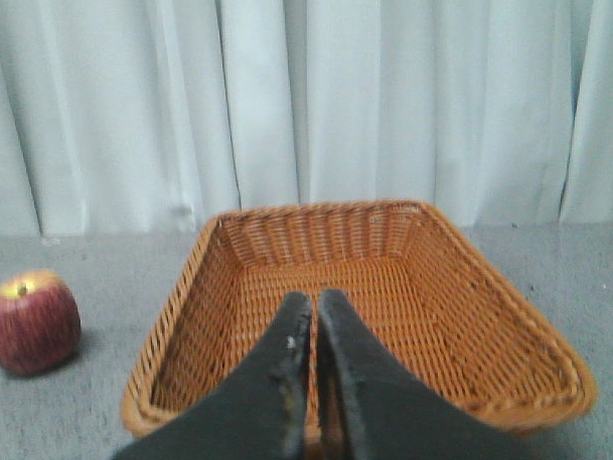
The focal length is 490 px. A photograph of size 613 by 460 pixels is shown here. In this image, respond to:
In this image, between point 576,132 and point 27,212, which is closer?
point 576,132

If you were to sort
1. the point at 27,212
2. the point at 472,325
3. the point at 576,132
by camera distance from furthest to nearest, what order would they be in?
the point at 27,212, the point at 576,132, the point at 472,325

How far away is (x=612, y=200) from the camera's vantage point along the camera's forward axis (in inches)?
25.89

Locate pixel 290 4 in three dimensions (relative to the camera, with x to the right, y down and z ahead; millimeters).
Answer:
(-19, -272, 590)

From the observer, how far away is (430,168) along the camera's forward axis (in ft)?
2.13

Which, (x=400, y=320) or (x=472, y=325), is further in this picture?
(x=400, y=320)

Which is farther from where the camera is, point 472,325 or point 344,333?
point 472,325

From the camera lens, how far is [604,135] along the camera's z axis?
61.8 centimetres

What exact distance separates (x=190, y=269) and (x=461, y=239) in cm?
23.1

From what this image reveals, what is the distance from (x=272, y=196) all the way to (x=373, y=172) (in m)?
0.14

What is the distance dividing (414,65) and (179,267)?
1.215 ft

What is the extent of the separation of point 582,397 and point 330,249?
0.32 m

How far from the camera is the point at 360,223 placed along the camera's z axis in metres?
0.54

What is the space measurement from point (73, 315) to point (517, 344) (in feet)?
1.08

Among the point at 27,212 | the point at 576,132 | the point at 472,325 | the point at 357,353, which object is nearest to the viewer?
the point at 357,353

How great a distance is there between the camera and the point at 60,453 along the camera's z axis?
0.32 meters

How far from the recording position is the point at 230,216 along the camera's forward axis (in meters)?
0.53

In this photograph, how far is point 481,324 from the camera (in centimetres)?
35.3

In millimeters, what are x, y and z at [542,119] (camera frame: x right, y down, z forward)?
(286, -135, 600)

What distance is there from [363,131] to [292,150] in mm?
95

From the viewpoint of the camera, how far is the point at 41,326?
14.69 inches

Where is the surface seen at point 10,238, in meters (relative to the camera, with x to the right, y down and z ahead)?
(-0.412, 0.011, 0.702)

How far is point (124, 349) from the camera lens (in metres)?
0.42
